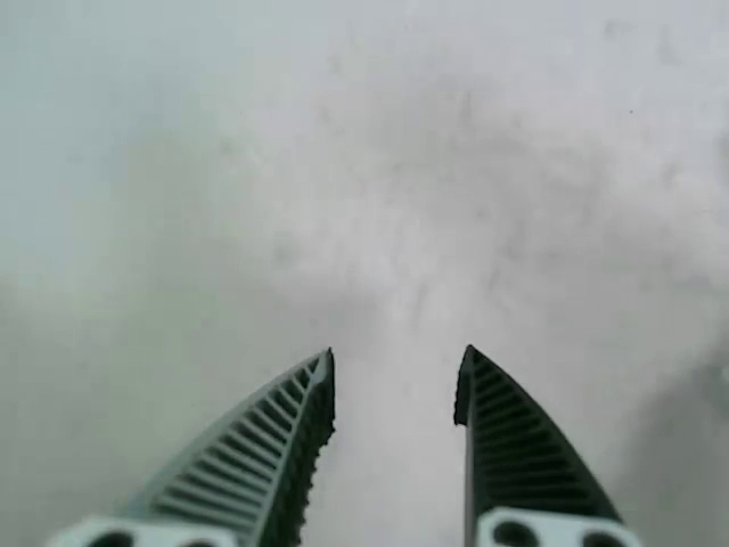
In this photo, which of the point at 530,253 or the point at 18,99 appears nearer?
the point at 530,253

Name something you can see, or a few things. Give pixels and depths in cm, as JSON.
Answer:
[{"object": "counter", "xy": [365, 137], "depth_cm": 17.0}]

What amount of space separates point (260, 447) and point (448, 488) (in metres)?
0.079

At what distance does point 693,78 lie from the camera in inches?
6.22

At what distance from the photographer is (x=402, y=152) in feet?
0.549

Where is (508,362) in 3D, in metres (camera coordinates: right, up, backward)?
(0.046, -0.028, -0.154)

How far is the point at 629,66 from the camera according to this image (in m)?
0.161

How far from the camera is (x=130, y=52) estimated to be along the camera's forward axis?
0.185 m

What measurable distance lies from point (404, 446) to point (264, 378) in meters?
0.047

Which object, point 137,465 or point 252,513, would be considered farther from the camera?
point 137,465

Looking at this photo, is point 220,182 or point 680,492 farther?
point 220,182

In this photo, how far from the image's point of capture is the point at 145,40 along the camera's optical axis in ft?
0.608

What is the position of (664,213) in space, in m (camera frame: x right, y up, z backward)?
(0.092, 0.016, -0.154)

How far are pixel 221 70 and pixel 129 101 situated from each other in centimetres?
3.5

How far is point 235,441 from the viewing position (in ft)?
0.309

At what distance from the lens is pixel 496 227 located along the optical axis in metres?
0.160

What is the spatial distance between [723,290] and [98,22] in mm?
224

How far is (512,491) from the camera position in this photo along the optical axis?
0.088 m
